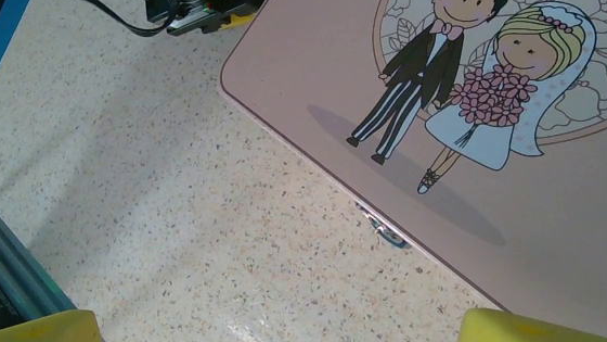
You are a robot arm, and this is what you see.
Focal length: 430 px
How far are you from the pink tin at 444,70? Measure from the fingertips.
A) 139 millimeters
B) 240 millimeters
A)
